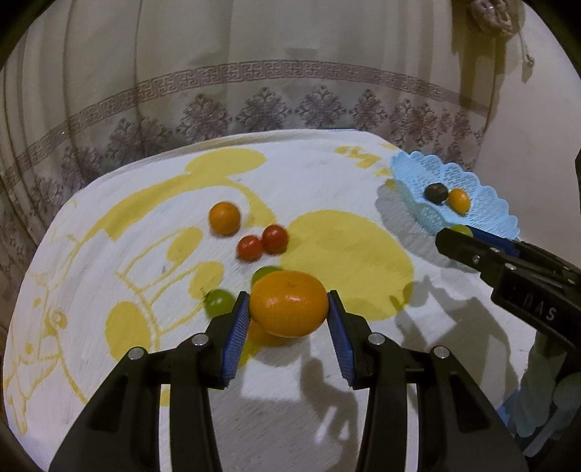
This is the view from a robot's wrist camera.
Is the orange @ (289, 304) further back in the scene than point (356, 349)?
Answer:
yes
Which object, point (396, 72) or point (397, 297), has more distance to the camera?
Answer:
point (396, 72)
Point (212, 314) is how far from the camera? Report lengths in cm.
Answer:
17.0 cm
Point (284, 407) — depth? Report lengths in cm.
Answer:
13.2 cm
